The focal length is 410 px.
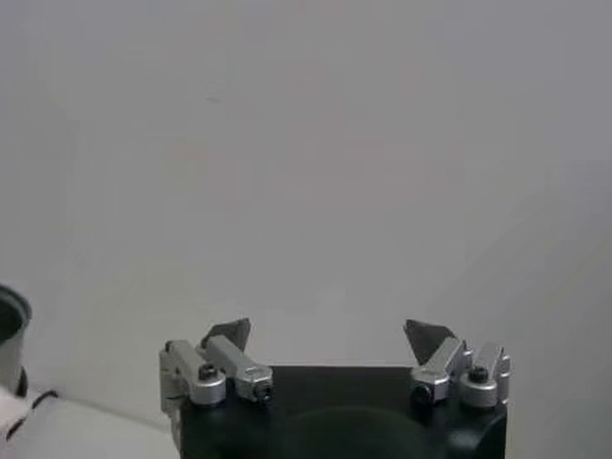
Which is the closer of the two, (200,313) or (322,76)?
(322,76)

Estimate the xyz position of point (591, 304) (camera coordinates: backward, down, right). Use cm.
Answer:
(-49.3, 9.3, 35.1)

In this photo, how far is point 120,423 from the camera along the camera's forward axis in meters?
0.580

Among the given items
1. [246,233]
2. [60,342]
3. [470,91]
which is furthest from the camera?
[60,342]

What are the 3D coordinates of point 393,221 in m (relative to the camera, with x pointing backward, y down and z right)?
(-0.515, -0.010, 0.110)

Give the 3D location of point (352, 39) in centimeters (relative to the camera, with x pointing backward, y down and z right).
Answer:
(-49.7, -23.2, 5.6)

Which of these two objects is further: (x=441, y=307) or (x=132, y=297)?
(x=132, y=297)

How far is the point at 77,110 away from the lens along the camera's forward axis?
0.566m

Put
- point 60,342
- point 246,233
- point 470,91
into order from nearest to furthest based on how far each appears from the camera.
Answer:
point 470,91, point 246,233, point 60,342

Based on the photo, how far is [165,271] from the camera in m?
0.568

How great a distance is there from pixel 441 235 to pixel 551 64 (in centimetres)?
23.3

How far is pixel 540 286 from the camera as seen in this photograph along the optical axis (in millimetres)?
499

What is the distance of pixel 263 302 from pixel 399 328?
18.2 centimetres

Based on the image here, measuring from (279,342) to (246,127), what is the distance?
0.288 meters

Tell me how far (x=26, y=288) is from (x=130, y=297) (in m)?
0.172

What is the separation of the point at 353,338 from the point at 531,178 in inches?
11.70

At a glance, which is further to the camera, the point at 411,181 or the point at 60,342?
the point at 60,342

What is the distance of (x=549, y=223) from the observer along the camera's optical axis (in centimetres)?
48.8

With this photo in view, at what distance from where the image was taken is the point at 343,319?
1.766 ft

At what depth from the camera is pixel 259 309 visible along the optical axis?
55.2 centimetres

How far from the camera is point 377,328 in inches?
21.00

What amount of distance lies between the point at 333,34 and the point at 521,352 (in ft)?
1.517

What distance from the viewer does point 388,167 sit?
50.8 centimetres
